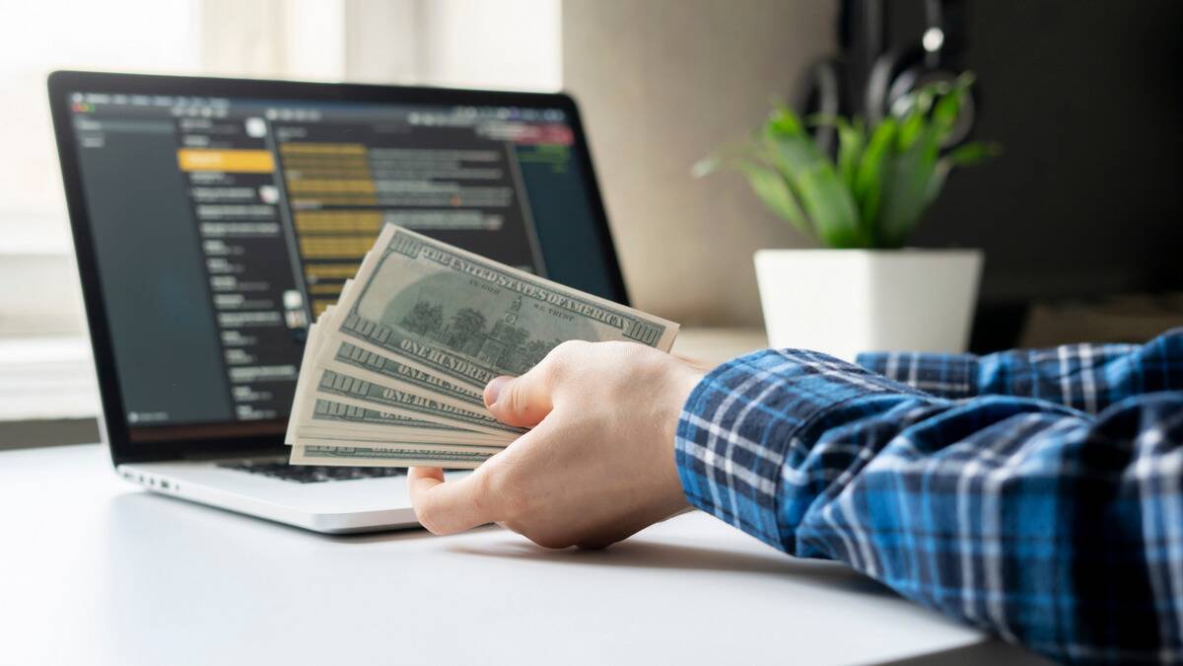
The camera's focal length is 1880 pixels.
Does the white ceramic plant pot lie farther from the camera than the shirt cuff at x=764, y=435?
(A) No
(B) Yes
B

I want to know how far the silver laptop at x=285, y=248 is from the camera.
(A) 106.4 centimeters
(B) 56.8 centimeters
(C) 30.4 centimeters
(D) 199.2 centimeters
A

Camera distance of the surface at x=464, y=153?
(A) 243.6 centimeters
(B) 113.5 centimeters
B

